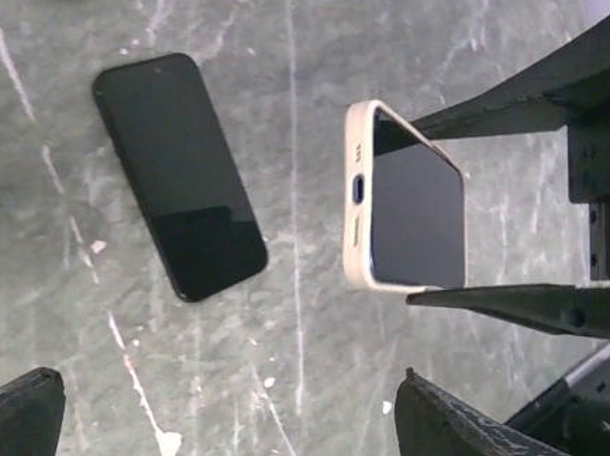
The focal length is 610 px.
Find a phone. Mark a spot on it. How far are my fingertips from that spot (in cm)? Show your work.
Where the fingertips would meet: at (227, 382), depth ≈ 14.9 cm
Phone: at (159, 117), depth ≈ 37.0 cm
Forward = object depth − fingertip depth = 37.0 − 14.9 = 22.1 cm
Right of the fingertips ≈ -5.0 cm
Down from the fingertips ≈ -13.5 cm
Straight-line distance = √(forward² + right² + down²) = √(22.1² + (-5.0)² + (-13.5)²) = 26.4 cm
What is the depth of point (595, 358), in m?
0.604
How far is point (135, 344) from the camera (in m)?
0.361
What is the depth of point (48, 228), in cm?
33.8
